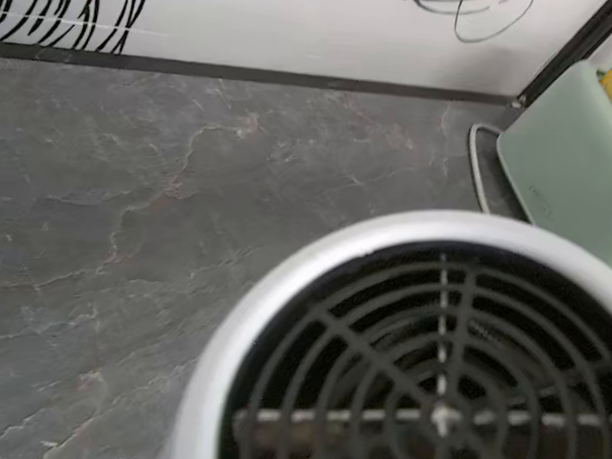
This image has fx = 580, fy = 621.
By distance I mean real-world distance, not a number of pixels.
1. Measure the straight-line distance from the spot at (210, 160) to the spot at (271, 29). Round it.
Best guess: 17 cm.
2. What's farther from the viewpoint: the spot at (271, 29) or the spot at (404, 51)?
Looks like the spot at (404, 51).
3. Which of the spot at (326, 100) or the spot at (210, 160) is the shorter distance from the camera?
That's the spot at (210, 160).
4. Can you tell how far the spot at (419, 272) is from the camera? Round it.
Approximately 9 cm.
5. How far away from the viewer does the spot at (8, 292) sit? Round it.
39 cm from the camera.
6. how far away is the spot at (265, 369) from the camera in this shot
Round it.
I'd estimate 8 cm.
